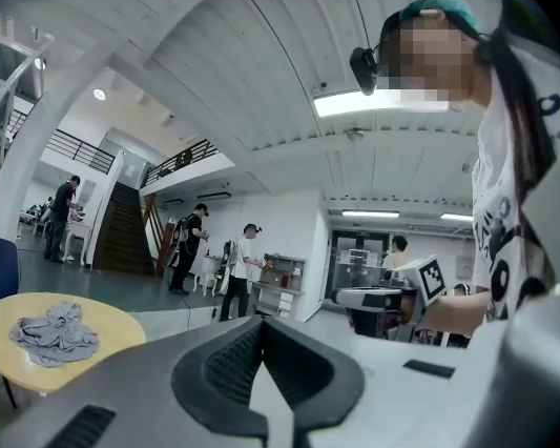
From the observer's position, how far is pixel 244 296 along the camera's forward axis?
2.400 m

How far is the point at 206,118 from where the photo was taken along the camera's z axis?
69.81 inches

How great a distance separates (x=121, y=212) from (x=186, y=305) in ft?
13.403

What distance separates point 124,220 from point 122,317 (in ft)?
15.696

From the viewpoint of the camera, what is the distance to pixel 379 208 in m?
3.526

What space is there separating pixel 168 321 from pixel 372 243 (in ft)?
18.862

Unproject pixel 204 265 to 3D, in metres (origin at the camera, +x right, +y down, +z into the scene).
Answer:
(-1.740, 0.954, 3.310)

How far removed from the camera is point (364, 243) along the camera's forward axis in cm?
512.8

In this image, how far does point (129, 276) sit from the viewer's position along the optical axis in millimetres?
2187

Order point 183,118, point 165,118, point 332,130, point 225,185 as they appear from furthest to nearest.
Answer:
point 165,118 > point 225,185 > point 332,130 > point 183,118

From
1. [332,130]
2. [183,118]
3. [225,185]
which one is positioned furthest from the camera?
[225,185]

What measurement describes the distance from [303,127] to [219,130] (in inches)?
46.08

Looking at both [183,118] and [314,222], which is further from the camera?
[314,222]

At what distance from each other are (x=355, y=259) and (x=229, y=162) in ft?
15.721

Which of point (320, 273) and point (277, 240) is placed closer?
point (277, 240)

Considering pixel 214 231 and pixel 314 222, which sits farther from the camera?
pixel 214 231

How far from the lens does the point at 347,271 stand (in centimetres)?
507.8

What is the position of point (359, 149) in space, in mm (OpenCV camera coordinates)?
(1214, -1120, 2209)

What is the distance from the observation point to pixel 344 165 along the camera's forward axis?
264.1 centimetres

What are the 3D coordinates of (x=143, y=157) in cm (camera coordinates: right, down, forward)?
(-665.1, -352.1, 593.3)

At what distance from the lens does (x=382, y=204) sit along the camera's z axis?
11.467 feet

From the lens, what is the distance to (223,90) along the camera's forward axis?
1537mm

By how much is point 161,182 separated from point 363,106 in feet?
17.010
